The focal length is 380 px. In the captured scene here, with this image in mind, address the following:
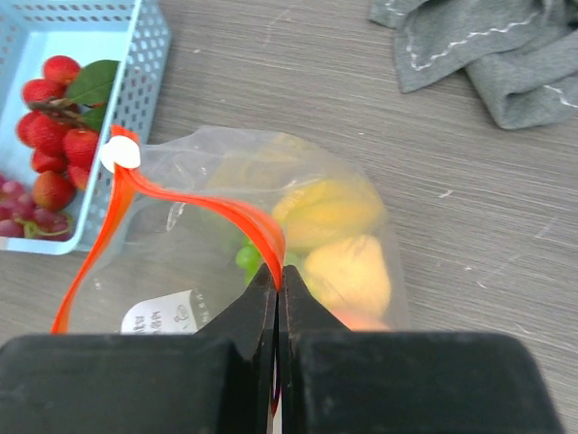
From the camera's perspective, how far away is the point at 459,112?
38.5 centimetres

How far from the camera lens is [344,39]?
16.69 inches

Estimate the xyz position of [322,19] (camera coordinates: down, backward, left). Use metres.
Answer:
(-0.222, -0.434, -0.037)

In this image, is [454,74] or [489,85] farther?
[454,74]

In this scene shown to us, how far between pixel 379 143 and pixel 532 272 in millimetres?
182

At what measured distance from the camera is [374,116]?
0.394 m

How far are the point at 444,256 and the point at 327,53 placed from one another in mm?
248

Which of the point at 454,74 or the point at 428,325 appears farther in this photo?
the point at 454,74

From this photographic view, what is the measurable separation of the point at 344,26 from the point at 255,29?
0.102 metres

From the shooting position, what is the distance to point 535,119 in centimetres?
35.3

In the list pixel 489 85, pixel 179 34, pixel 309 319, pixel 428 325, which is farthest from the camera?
pixel 179 34

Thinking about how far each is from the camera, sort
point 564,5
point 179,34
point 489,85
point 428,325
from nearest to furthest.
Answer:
point 428,325, point 489,85, point 564,5, point 179,34

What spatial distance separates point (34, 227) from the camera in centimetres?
35.4

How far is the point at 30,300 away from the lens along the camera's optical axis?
0.381 m

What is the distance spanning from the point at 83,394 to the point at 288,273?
0.102m

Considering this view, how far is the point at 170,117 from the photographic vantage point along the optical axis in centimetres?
42.1

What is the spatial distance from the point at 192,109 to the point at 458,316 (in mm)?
339

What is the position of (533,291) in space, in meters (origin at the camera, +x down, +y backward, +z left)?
(0.065, -0.331, -0.214)

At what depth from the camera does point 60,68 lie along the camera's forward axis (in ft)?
1.183

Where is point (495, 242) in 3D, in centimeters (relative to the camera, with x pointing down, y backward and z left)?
(2.3, -34.7, -18.8)

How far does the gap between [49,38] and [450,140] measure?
19.20 inches

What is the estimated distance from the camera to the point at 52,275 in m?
0.386
